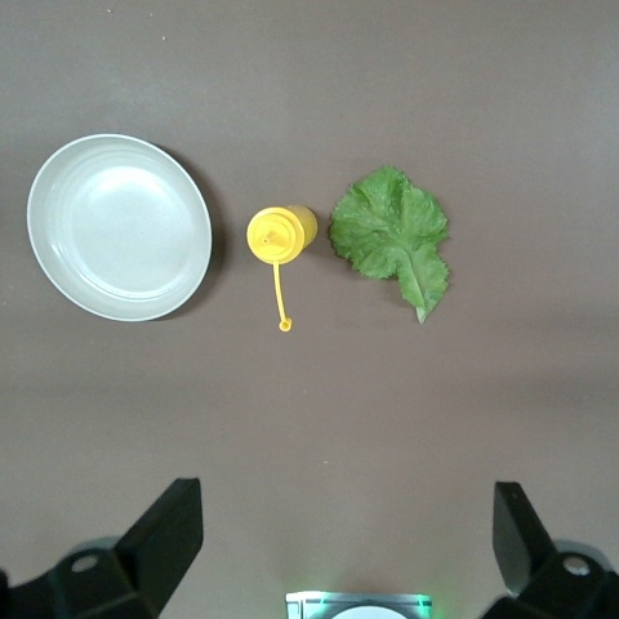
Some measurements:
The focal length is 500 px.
(1) To tow the leaf located at x=388, y=225 farther from the yellow squeeze bottle located at x=280, y=231, which way should the robot drag it, left or right? Format: JSON
Solution: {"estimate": "right"}
(2) Dragging a cursor across the photo from the right edge to the left edge, which would it pass first, the yellow squeeze bottle located at x=280, y=231 or the leaf located at x=388, y=225? Format: JSON
Solution: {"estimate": "the leaf"}
